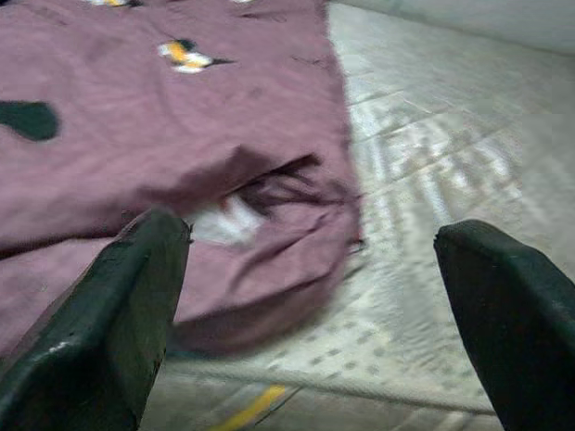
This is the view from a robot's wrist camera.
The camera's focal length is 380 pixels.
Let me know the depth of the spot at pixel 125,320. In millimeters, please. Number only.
63

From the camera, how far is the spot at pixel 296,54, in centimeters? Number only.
74.6

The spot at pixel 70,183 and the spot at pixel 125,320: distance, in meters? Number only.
0.255

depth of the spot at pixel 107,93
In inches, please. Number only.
19.9

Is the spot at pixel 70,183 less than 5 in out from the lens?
nope

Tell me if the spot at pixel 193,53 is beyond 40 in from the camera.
nope

